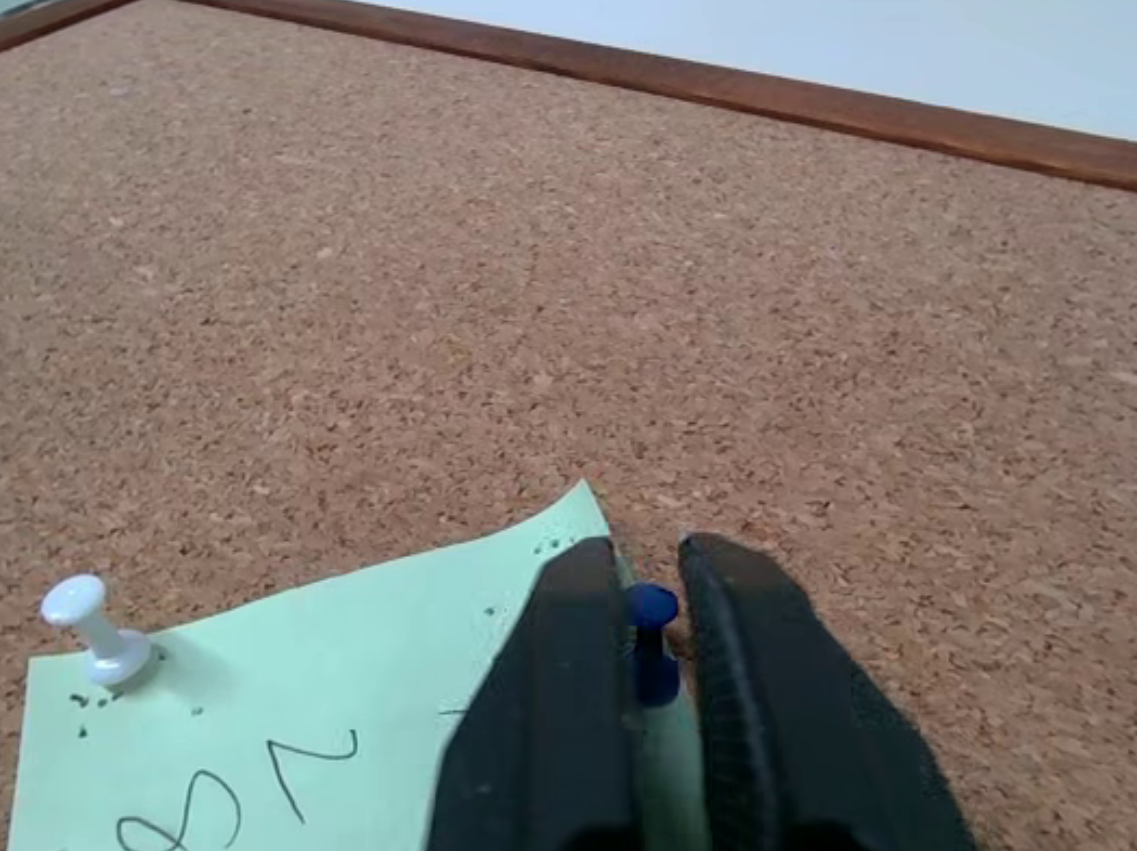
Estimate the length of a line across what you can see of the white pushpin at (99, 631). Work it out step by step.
True span ≈ 1.4 cm
Edge pixels: (61, 583), (135, 677)
Apparent span = √((135 - 61)² + (677 - 583)²) = 120 px
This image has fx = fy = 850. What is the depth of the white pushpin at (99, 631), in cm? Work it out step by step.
Distance from the camera = focal length · true span / apparent span = 850 · 1.4 / 120 = 9.9 cm
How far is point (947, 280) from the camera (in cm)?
15.1
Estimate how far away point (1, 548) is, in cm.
12.0
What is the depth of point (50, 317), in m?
0.159
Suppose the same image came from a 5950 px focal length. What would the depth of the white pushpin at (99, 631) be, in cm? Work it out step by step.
Distance from the camera = focal length · true span / apparent span = 5950 · 1.4 / 120 = 69.4 cm
